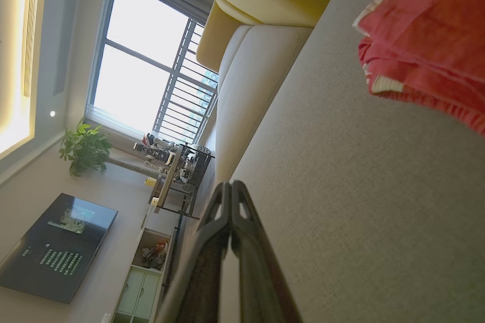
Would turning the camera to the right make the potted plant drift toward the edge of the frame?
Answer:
yes
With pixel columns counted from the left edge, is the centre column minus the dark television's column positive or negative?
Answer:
positive
